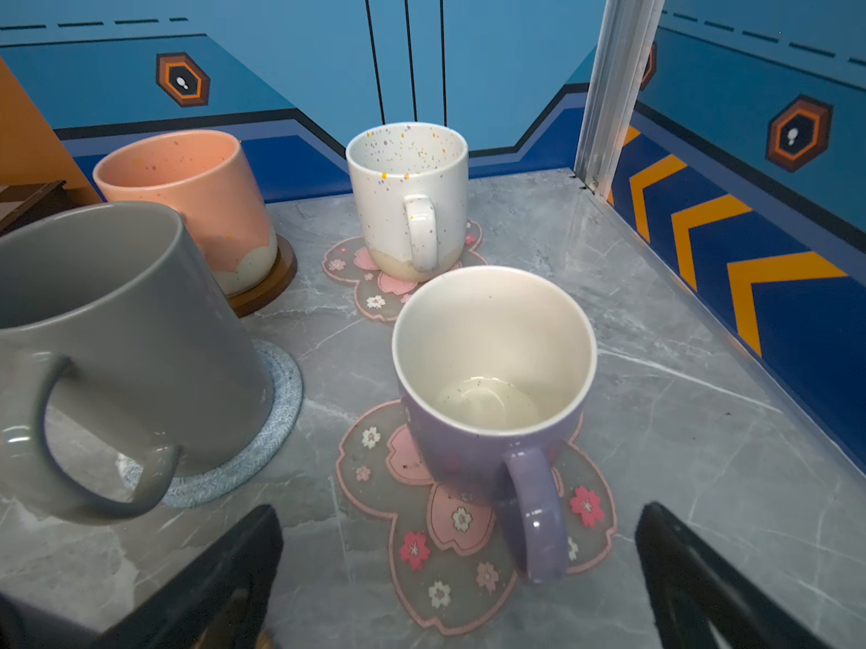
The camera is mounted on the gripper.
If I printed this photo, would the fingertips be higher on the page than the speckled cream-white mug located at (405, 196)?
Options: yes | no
no

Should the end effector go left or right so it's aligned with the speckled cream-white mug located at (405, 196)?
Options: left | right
left

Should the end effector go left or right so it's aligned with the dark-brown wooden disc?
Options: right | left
left

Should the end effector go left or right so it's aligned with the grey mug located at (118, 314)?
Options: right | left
left

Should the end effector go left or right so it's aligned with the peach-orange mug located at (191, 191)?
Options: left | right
left

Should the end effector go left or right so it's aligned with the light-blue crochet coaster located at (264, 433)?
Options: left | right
left

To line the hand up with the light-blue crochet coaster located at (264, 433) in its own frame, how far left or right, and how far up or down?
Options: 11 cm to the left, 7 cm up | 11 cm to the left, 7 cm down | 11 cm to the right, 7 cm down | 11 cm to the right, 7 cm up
11 cm to the left, 7 cm down

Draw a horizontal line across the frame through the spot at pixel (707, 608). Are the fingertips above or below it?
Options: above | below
above

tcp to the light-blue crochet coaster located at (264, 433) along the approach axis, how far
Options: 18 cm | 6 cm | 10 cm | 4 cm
10 cm

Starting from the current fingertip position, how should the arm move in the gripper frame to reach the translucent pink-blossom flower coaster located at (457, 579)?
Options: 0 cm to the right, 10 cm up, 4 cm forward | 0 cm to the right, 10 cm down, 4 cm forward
0 cm to the right, 10 cm down, 4 cm forward

